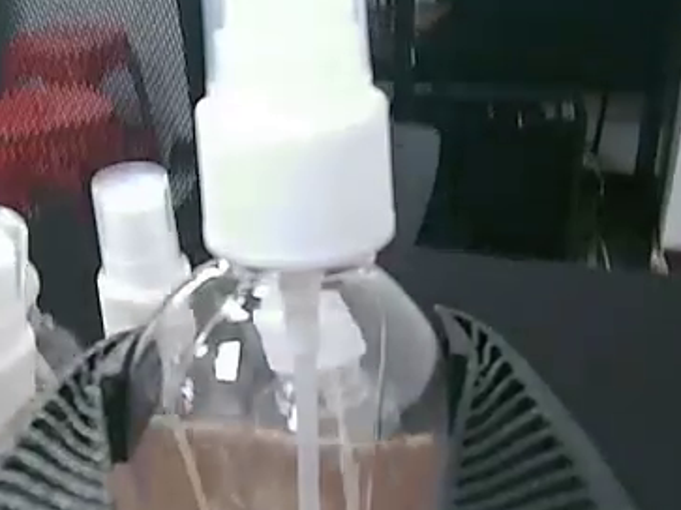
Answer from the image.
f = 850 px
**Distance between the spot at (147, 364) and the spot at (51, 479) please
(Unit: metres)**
0.023m or so.

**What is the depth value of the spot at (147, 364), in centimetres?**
About 11.7cm from the camera.

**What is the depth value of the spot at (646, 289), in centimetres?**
About 39.3cm.

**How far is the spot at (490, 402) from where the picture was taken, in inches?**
Estimated at 4.3in.

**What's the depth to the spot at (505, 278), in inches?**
It's roughly 16.1in from the lens.

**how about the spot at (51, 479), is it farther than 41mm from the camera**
Yes

